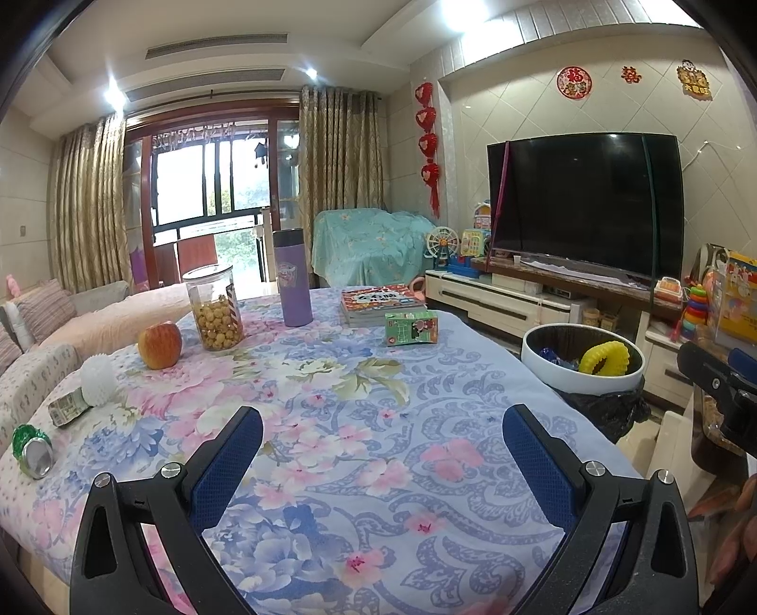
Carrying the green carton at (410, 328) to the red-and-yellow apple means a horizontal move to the left in the frame.
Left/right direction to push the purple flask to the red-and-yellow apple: left.
